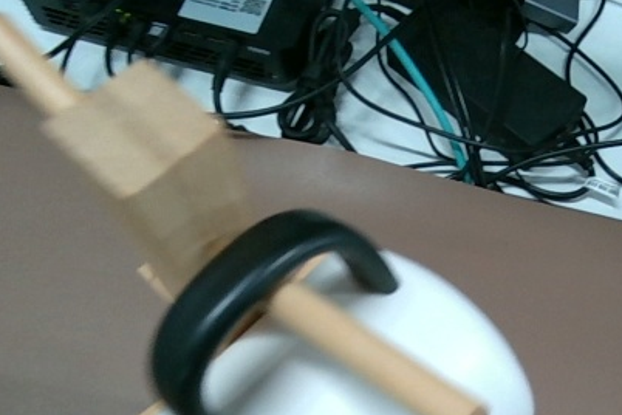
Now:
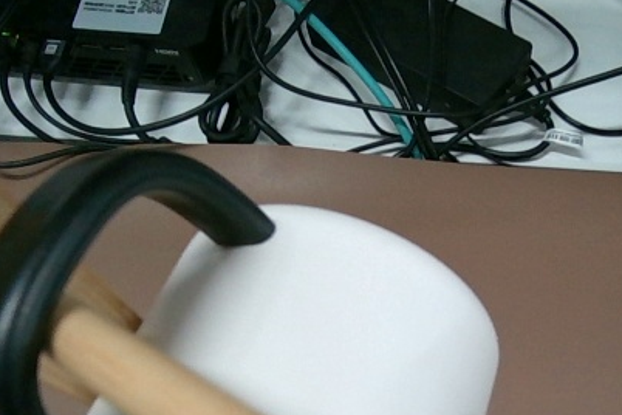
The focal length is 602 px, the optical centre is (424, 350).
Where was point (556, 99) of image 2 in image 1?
[600, 152]
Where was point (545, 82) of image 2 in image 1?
[593, 134]
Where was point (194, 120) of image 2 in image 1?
[273, 115]
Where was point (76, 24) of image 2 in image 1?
[182, 12]
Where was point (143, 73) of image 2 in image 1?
[232, 65]
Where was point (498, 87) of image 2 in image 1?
[551, 132]
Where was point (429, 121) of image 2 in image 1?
[483, 152]
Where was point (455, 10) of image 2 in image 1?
[522, 55]
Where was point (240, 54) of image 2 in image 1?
[323, 63]
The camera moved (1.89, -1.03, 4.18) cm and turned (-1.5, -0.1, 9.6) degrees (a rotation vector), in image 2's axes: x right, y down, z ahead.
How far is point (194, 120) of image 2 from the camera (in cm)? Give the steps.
Same point in image 1: (273, 115)
Lens distortion: small
Corrected for the turn = (273, 115) rotated by (1.5, 0.1, -9.6) degrees = (234, 126)
Disparity in x = 234 - 194 = 40 px
Pixels from centre = 234 - 424 = -190 px
Depth = (focal length * move right - pixels from centre * move ahead) / disparity = (602 * 1.89 - (-190) * 4.18) / 40 = (1137.78 - (-794.2)) / 40 = 1931.98 / 40 = 48.3 cm
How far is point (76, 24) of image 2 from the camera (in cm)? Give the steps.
Same point in image 1: (182, 12)
Lens distortion: small
Corrected for the turn = (182, 12) rotated by (1.5, 0.1, -9.6) degrees = (125, 37)
Disparity in x = 125 - 76 = 49 px
Pixels from centre = 125 - 424 = -299 px
Depth = (focal length * move right - pixels from centre * move ahead) / disparity = (602 * 1.89 - (-299) * 4.18) / 49 = (1137.78 - (-1249.82)) / 49 = 2387.6 / 49 = 48.7 cm
